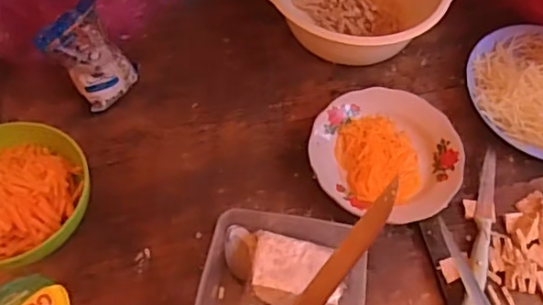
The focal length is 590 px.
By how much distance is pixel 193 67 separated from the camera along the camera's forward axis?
0.788 meters

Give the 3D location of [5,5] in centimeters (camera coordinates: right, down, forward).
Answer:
(-29.9, -16.9, 70.2)

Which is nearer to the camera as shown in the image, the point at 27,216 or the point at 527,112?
the point at 27,216

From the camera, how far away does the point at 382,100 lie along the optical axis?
2.394ft

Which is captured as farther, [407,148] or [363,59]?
[363,59]

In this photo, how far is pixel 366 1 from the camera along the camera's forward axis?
2.689 ft

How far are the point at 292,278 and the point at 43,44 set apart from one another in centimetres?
35.8

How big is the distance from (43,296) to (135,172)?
0.185 meters

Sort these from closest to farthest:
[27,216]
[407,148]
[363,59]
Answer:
[27,216] < [407,148] < [363,59]

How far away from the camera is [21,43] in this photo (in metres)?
0.702

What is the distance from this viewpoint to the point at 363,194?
0.670m

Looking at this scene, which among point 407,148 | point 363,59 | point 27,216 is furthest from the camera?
point 363,59

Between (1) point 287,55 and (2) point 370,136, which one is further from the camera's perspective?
(1) point 287,55

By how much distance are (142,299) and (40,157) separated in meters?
0.180

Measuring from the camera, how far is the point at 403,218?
661 millimetres

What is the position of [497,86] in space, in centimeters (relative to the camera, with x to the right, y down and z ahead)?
(29.3, -8.5, 73.5)

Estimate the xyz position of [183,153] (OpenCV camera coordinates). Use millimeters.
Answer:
(-101, 0, 716)

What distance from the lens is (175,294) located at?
2.104 feet

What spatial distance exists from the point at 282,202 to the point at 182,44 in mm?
273

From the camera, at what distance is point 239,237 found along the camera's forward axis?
2.091 ft

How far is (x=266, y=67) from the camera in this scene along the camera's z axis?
78.3 centimetres

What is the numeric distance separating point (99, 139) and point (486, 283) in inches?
18.00

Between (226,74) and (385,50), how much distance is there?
0.212 metres
